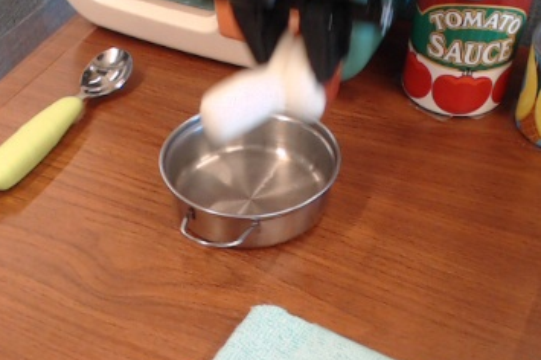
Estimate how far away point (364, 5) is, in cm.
44.1
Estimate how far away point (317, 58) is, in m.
0.470
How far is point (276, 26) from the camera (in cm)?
49.5
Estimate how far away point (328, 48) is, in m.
0.459
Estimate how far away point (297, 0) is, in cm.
45.6
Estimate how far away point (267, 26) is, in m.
0.486
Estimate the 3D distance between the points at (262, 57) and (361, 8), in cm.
6.9
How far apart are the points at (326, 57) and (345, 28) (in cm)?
2.3
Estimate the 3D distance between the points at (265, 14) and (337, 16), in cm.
5.0
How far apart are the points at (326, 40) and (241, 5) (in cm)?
4.7
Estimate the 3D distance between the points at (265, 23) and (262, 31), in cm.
0.4
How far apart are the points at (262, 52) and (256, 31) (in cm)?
1.5
